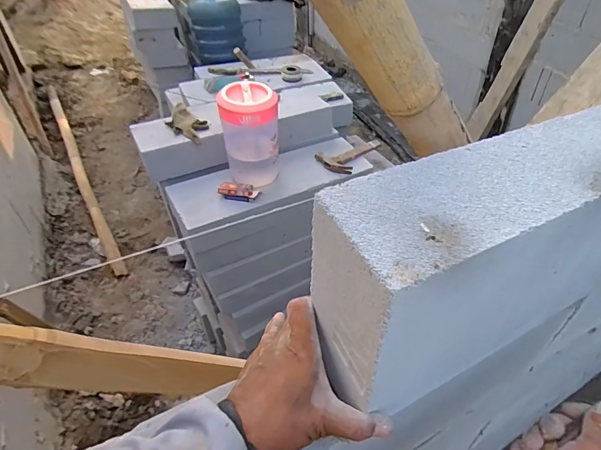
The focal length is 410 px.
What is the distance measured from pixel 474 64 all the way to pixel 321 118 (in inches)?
60.00

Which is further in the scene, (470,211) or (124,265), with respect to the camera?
(124,265)

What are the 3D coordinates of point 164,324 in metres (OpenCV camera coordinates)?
(-0.601, 0.450, 1.981)

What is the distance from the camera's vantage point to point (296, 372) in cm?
32.3

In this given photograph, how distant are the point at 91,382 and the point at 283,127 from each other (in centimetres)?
99.0

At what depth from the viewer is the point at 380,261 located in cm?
23.2

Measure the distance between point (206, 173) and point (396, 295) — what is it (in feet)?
3.66

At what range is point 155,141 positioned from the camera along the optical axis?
1.27 meters

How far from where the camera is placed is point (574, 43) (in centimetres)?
175.7

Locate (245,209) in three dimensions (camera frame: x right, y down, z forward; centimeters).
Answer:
(-14.8, -4.4, 120.8)

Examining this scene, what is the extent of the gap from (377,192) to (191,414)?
8.01 inches

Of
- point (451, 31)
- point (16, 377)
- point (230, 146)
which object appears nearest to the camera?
point (16, 377)

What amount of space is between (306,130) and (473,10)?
5.352 feet

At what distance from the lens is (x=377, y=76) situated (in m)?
0.32

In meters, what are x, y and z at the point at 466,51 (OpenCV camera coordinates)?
(1.034, -1.081, 2.378)

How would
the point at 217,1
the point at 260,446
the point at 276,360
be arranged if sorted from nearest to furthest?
the point at 260,446 → the point at 276,360 → the point at 217,1

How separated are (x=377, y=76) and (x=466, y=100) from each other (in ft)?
8.11

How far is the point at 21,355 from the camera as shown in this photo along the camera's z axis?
1.484 feet

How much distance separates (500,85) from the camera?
1.86m

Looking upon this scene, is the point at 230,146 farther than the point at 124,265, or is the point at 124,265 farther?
the point at 124,265

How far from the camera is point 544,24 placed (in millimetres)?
1651

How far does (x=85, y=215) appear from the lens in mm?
2566
